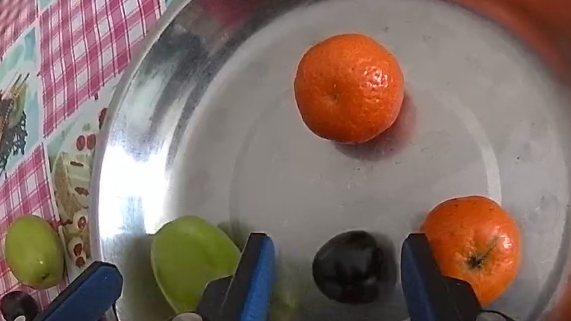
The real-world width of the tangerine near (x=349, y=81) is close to 1.5 inches.
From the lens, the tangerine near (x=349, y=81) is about 5.4 inches away.
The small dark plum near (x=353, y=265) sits 5.4 inches from the camera.
